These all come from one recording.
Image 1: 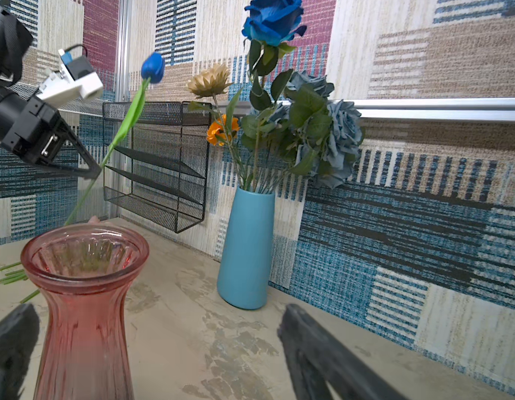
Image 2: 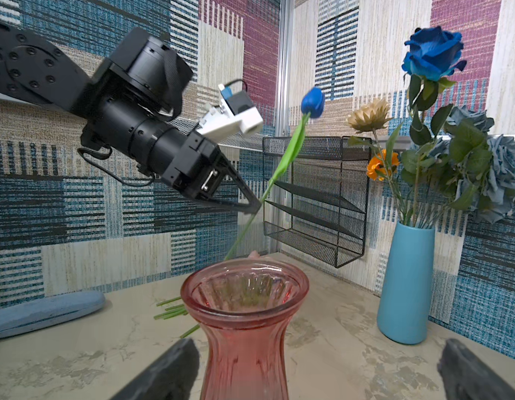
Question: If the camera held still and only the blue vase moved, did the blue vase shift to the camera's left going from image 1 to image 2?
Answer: no

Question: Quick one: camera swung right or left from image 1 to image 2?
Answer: left

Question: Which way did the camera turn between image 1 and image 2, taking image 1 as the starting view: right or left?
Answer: left

